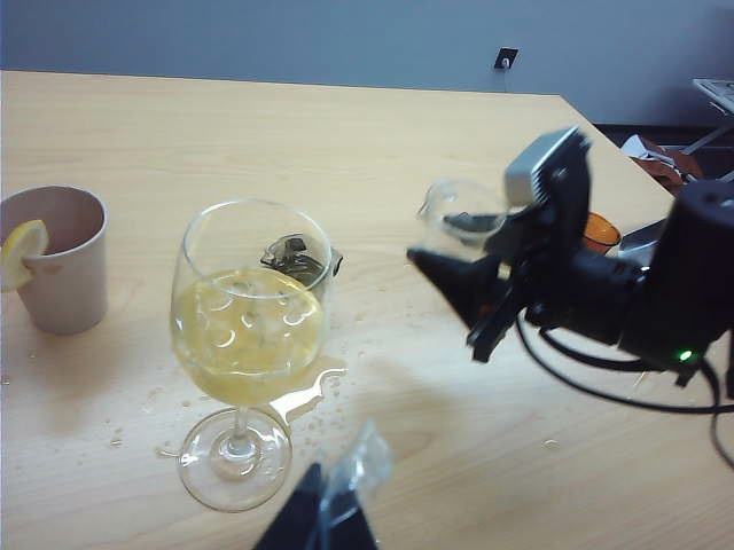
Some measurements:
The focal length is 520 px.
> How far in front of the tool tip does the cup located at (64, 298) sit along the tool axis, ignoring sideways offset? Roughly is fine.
25 centimetres
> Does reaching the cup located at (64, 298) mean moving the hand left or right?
Left
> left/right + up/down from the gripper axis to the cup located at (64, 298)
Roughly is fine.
Left by 21 centimetres; down by 11 centimetres
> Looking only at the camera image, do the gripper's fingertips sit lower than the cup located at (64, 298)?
Yes
